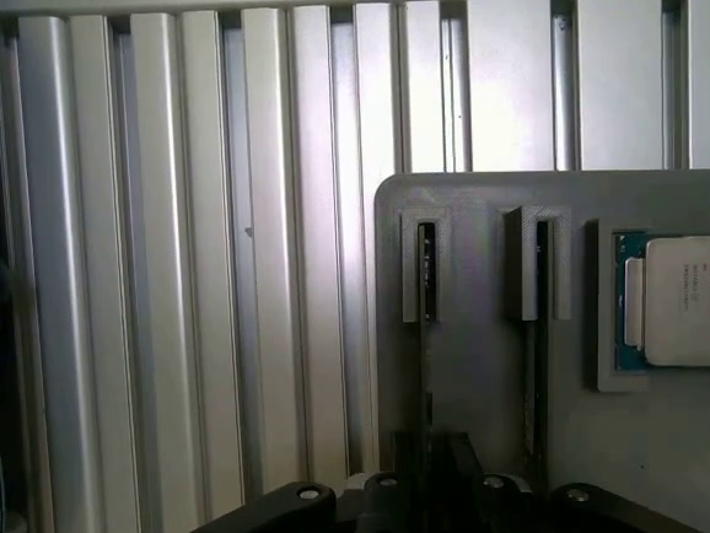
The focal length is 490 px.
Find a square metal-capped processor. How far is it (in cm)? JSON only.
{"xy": [700, 301], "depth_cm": 15.4}
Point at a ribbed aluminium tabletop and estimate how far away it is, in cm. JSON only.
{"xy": [186, 307], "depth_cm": 17.4}
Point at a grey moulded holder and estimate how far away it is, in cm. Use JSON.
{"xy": [480, 344], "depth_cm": 16.8}
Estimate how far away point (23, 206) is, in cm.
17.3
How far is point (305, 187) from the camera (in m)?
0.17
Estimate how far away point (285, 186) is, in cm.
17.2
